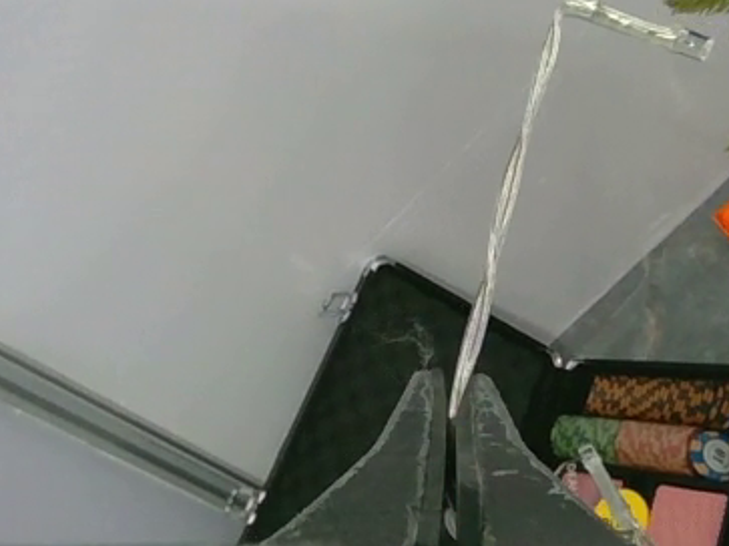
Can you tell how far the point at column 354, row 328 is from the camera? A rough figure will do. 30 inches
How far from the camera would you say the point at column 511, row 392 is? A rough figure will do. 31 inches
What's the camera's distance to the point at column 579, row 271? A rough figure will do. 34 inches
